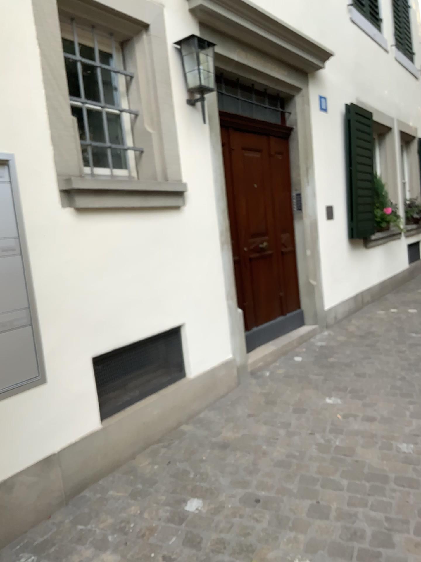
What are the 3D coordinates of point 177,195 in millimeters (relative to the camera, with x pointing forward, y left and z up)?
(3041, 205, 511)

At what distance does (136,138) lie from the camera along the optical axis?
2.96 meters

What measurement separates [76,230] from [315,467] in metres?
1.67

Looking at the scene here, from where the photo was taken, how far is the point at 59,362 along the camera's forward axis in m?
2.27

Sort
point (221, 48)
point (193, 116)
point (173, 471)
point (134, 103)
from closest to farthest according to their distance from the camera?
point (173, 471) < point (134, 103) < point (193, 116) < point (221, 48)

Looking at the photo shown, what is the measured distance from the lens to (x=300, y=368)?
3760 millimetres

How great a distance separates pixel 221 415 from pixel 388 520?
129cm

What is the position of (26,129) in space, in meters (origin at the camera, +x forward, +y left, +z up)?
(2.16, 0.84, 0.66)

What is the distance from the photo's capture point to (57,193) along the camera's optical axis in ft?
7.52

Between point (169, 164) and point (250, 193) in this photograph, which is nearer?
point (169, 164)

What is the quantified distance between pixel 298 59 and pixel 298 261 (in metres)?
1.89

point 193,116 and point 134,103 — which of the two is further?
point 193,116

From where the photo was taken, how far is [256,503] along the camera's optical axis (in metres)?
2.08

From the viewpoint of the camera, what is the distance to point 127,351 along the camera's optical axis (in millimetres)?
2717

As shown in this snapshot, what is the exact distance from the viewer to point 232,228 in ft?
13.3

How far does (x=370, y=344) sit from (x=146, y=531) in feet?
9.44

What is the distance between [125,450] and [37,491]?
0.53m

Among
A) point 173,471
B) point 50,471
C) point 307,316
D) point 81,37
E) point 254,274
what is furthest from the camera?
point 307,316

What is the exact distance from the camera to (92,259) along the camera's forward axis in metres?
2.46

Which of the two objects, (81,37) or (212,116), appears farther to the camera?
(212,116)

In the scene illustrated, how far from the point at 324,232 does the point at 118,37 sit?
9.37 feet

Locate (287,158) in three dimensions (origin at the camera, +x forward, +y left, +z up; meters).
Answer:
(4.68, -0.77, 1.16)

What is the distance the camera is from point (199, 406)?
317 cm
